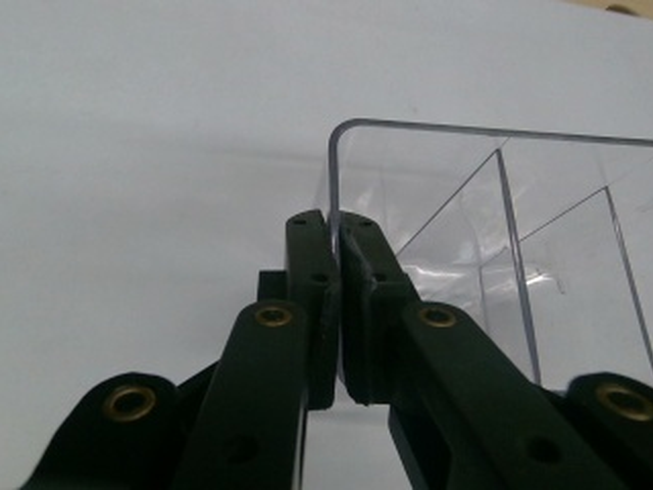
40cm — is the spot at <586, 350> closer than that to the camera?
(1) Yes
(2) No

1

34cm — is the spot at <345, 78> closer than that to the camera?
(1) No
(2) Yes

2

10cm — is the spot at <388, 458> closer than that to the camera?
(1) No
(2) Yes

1

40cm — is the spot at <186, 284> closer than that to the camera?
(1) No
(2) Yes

2

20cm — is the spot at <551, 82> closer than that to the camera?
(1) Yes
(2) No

2

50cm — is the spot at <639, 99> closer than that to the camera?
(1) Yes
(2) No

1

